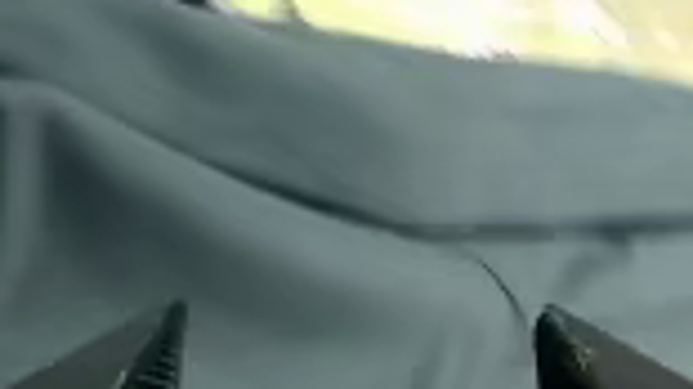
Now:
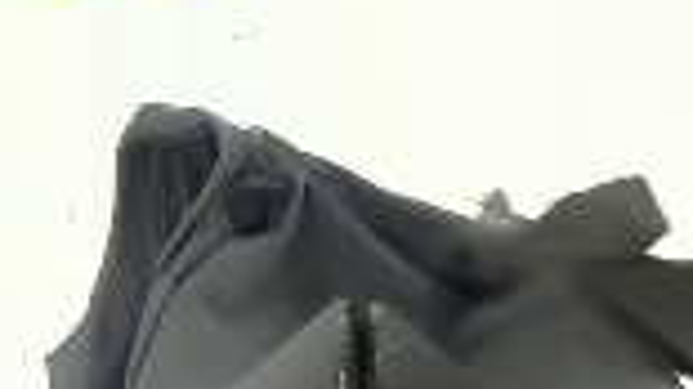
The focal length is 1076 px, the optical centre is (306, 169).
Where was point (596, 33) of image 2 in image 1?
out of view
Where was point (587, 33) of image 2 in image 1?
out of view
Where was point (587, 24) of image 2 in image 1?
out of view
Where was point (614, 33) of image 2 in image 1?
out of view
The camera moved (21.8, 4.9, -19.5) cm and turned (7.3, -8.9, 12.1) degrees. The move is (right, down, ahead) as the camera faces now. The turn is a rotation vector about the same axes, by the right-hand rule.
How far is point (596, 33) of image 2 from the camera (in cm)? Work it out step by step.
Match in image 1: out of view, so can't triangulate
Depth ~ 76.8 cm
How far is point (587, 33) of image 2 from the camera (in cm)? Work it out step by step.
Match in image 1: out of view, so can't triangulate
Depth ~ 76.2 cm
